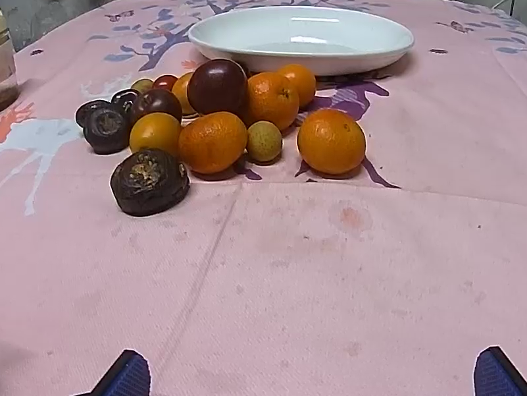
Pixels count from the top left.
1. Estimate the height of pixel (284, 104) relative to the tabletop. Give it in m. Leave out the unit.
0.023
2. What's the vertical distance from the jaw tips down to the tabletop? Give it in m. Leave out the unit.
0.022
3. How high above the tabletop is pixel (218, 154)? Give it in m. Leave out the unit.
0.017
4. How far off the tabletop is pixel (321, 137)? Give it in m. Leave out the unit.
0.022
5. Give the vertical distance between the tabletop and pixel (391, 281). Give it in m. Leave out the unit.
0.000
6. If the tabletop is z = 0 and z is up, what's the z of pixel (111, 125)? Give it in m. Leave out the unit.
0.018
